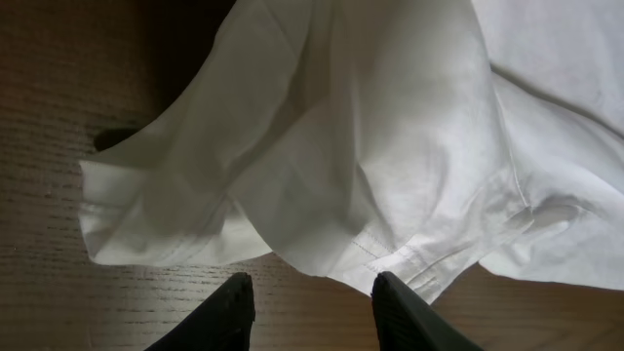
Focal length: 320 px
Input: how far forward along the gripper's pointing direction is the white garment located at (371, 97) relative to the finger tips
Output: 6.3 centimetres.
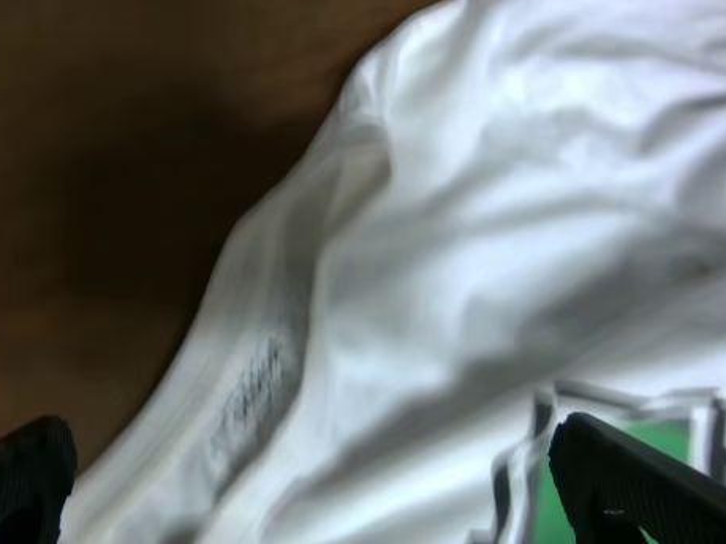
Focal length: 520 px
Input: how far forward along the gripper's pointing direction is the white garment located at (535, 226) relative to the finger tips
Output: 13.2 centimetres.
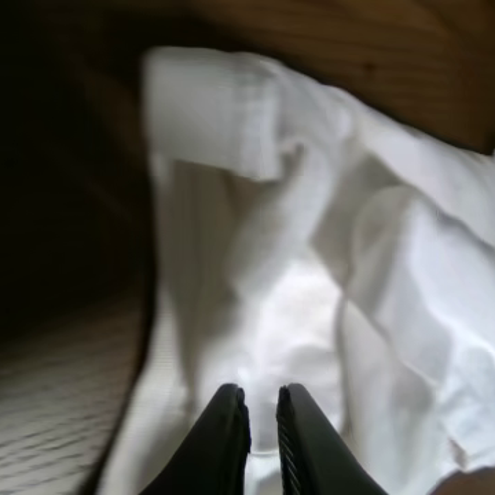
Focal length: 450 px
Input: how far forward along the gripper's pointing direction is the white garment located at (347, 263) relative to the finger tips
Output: 5.3 centimetres.
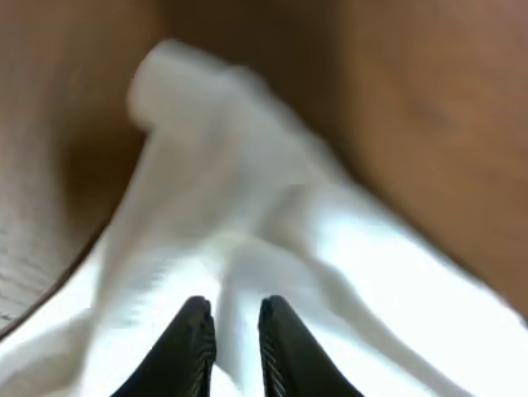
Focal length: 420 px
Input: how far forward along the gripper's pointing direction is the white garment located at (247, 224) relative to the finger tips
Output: 5.6 centimetres.
